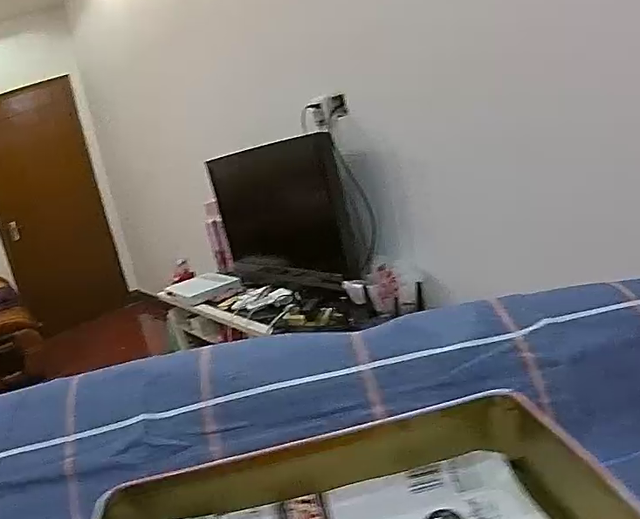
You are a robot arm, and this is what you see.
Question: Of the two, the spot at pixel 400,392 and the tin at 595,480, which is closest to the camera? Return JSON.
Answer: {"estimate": "tin at 595,480"}

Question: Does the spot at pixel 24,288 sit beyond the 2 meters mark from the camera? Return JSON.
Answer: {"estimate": true}

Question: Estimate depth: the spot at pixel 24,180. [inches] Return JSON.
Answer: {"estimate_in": 152.5}

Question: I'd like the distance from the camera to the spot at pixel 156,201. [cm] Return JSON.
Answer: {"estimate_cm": 334.5}

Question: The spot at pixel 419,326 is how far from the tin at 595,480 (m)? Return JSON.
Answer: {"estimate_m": 0.151}

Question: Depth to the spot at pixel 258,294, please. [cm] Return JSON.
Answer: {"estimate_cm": 192.3}

